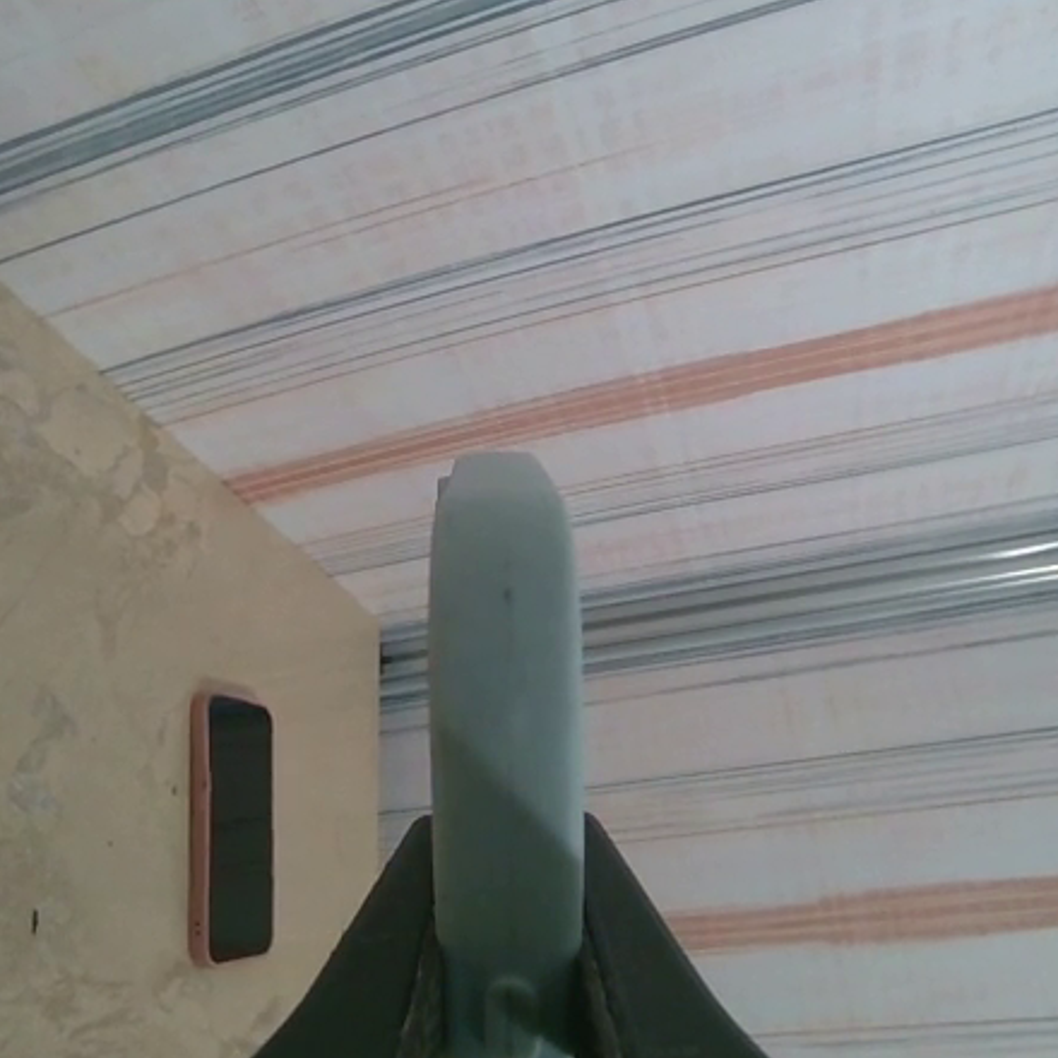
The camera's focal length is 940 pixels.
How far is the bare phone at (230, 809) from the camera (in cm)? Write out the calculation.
True size ~ 14.8 cm
Opposite edges: (230, 693), (230, 960)
Size in pixels = 960 - 693 = 267 px
Distance = focal length * true size / size in pixels = 940 * 14.8 / 267 = 52.1 cm
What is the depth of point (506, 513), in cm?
7.5
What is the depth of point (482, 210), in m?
0.436
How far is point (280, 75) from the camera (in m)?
0.369
